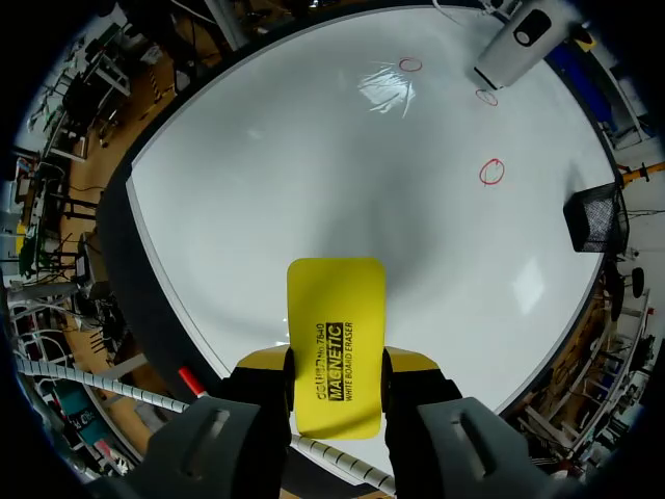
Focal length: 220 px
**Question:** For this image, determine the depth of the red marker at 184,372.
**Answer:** 185 mm

